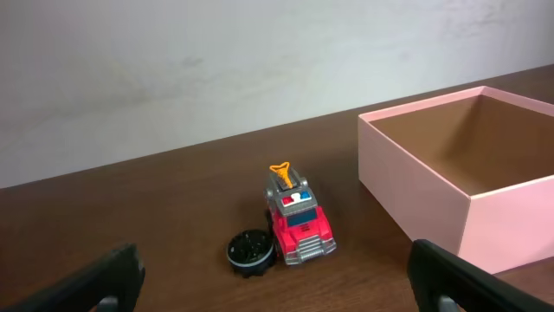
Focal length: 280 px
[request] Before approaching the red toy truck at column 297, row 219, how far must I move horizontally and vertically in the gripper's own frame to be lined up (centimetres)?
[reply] right 2.0; down 11.1
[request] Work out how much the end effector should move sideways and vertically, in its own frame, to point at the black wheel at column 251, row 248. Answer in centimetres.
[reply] left 2.8; down 15.2
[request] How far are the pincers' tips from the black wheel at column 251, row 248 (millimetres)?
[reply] 223
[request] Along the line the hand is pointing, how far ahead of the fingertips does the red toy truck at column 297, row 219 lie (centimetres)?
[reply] 15.8
